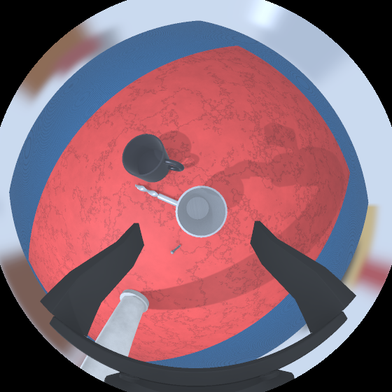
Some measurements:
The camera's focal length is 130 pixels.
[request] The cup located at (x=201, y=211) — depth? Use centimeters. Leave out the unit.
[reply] 28.7
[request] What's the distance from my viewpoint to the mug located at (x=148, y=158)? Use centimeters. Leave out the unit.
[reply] 28.3
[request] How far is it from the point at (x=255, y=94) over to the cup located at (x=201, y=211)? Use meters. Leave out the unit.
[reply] 0.432
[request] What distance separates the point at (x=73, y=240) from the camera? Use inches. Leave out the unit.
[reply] 10.4
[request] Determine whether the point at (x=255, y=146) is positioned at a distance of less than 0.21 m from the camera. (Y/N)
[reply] N
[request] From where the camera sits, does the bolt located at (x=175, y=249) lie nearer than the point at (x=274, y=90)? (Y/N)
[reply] Y
